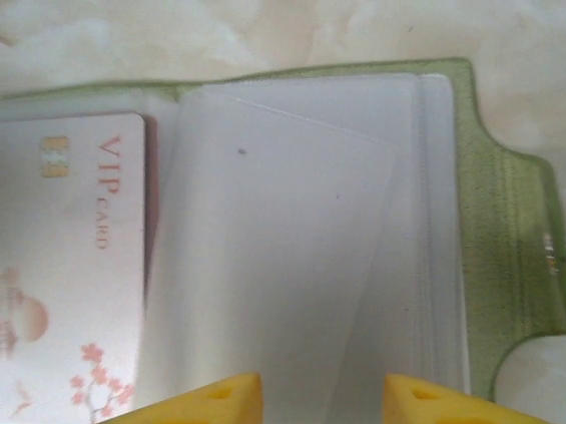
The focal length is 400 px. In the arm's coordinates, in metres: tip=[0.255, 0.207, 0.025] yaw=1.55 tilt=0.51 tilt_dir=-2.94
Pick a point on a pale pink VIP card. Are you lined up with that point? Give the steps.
Pale pink VIP card: at (72, 172)
Going straight down, the gripper lands at: (329, 376)
Error right in the image ≈ -0.070 m
Error up in the image ≈ 0.057 m
Image right, in the arm's axes = (cos(yaw), sin(yaw)) = (cos(1.55), sin(1.55)) = (0.021, 1.000)
Image up, in the arm's axes = (-sin(yaw), cos(yaw)) = (-1.000, 0.021)
Move = error right * image right + error up * image up = -0.070 * (0.021, 1.000) + 0.057 * (-1.000, 0.021) = (-0.058, -0.069) m
New position = tip + move = (0.255, 0.207) + (-0.058, -0.069) = (0.197, 0.138) m
Length of the move = sqrt((-0.058)^2 + (-0.069)^2) = 0.090 m
Lined up (within 0.02 m)? 0.090 >= 0.02, so no
